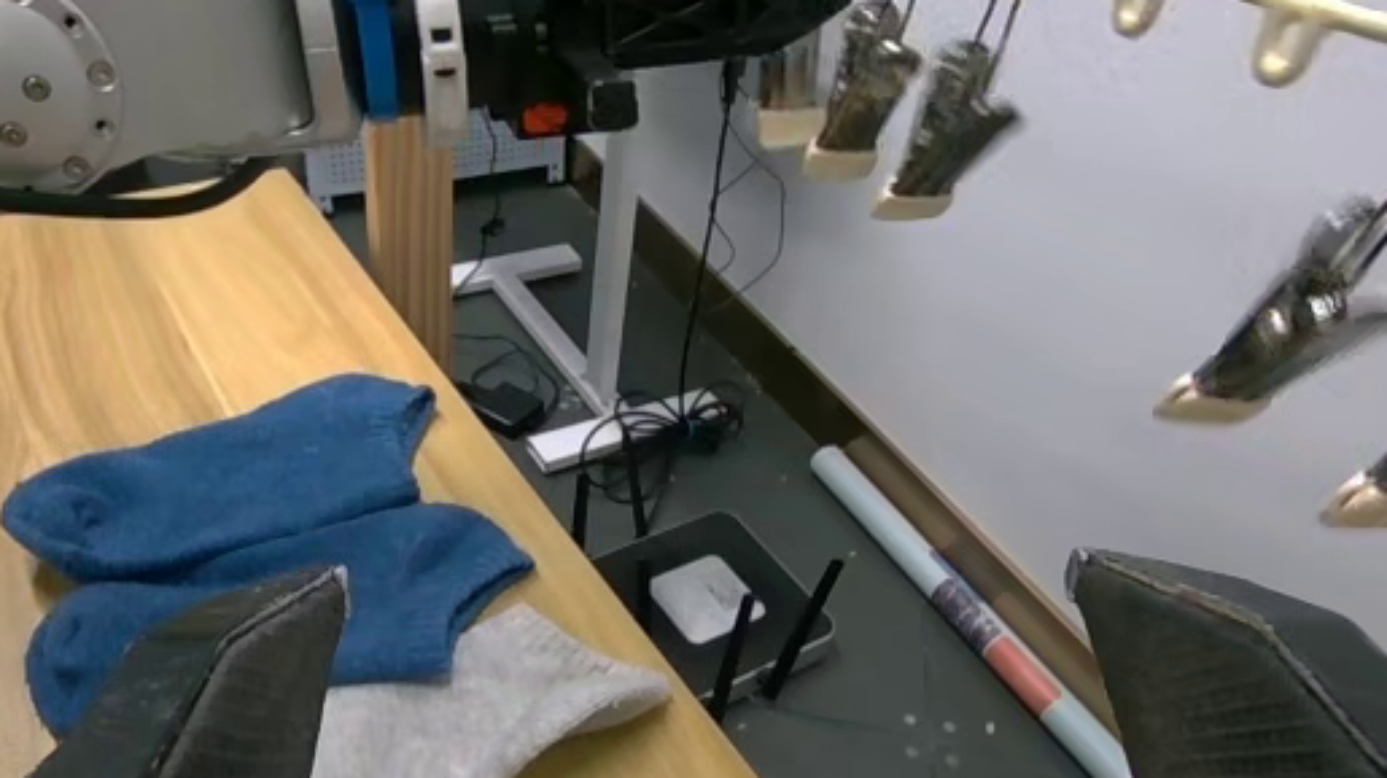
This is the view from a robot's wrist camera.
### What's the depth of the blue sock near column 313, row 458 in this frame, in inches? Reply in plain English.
In this image, the depth of the blue sock near column 313, row 458 is roughly 18 in.

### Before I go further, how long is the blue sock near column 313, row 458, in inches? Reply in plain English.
Along its longest axis, the blue sock near column 313, row 458 measures 7 in.

